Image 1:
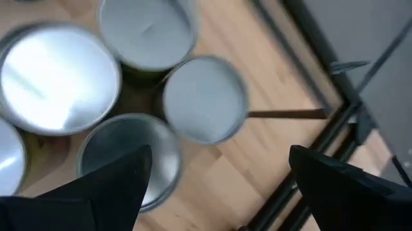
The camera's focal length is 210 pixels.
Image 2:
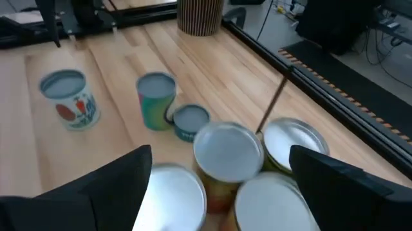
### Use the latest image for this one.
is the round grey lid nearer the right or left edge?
right

